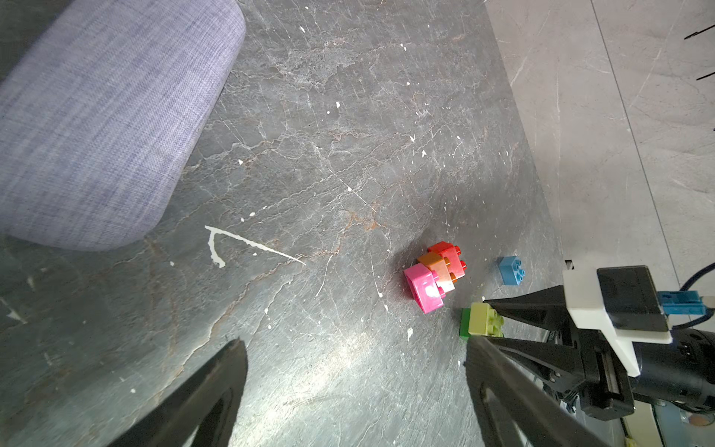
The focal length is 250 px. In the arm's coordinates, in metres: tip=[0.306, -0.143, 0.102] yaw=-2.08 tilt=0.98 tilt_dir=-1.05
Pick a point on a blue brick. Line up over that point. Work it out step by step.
Blue brick: pixel (510, 264)
Spot straight below the gripper: (272, 334)
Gap right in the image ≈ 0.356 m
Gap up in the image ≈ 0.070 m
Image right, in the arm's axes = (cos(yaw), sin(yaw)) = (cos(-2.08), sin(-2.08)) = (-0.487, -0.873)
Image up, in the arm's axes = (-sin(yaw), cos(yaw)) = (0.873, -0.487)
Move = gap right · image right + gap up · image up = 0.356 · (-0.487, -0.873) + 0.070 · (0.873, -0.487) = (-0.112, -0.345) m
New position = tip + move = (0.306, -0.143) + (-0.112, -0.345) = (0.194, -0.488) m
Length of the move = √((-0.112)² + (-0.345)²) = 0.363 m
Already lined up (within 0.02 m)? 0.363 ≥ 0.02, so no
